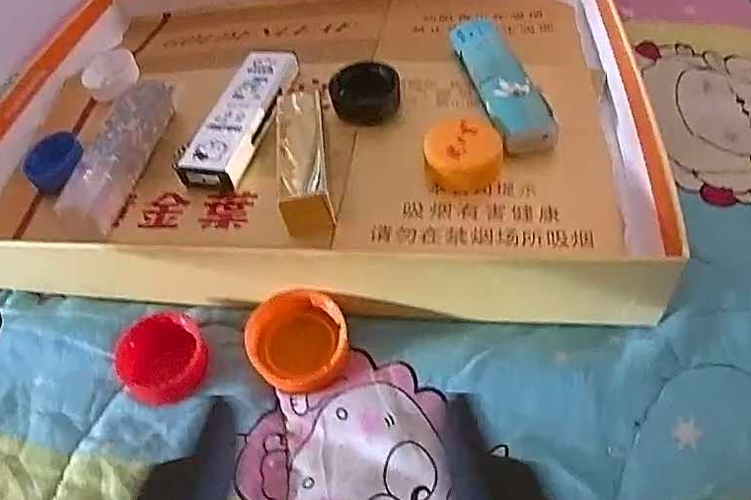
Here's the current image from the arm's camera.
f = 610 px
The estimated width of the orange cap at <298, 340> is 0.032m.
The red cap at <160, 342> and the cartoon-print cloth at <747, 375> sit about 0.188m from each other.
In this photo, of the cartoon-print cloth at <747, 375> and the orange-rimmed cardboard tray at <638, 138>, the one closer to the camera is the cartoon-print cloth.
